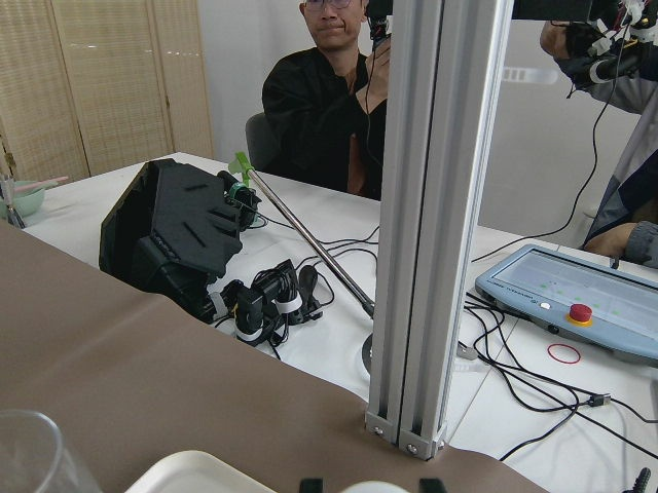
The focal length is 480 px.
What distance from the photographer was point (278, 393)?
1.542ft

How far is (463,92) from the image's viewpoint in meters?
0.281

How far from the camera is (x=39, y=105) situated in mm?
1633

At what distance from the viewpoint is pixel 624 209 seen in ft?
3.828

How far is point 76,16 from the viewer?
1.725 metres

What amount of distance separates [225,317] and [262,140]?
0.824 meters

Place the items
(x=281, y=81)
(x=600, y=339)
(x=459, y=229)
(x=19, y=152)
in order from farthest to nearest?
(x=19, y=152), (x=281, y=81), (x=600, y=339), (x=459, y=229)

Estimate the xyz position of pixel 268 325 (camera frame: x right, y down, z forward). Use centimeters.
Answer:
(-8.9, 11.6, 68.8)

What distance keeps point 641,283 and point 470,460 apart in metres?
0.573

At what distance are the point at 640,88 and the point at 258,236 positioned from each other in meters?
0.996

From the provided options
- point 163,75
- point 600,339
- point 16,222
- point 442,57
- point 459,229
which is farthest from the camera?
point 163,75

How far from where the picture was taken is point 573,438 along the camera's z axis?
55.2 centimetres

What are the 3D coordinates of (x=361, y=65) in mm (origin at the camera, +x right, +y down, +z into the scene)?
(90, -520, 1374)

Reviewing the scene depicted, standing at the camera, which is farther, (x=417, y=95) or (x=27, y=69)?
(x=27, y=69)

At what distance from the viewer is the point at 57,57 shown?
5.592 feet

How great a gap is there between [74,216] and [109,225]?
44.8 cm

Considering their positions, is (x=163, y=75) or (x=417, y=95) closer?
(x=417, y=95)

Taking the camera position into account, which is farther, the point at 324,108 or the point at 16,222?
the point at 324,108

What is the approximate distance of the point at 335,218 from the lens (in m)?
1.107

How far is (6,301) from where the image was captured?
2.017 ft

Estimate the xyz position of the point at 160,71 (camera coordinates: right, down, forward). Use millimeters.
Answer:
(-739, -759, 2074)

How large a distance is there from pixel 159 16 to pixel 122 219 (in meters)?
1.593

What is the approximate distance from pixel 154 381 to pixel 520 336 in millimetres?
522
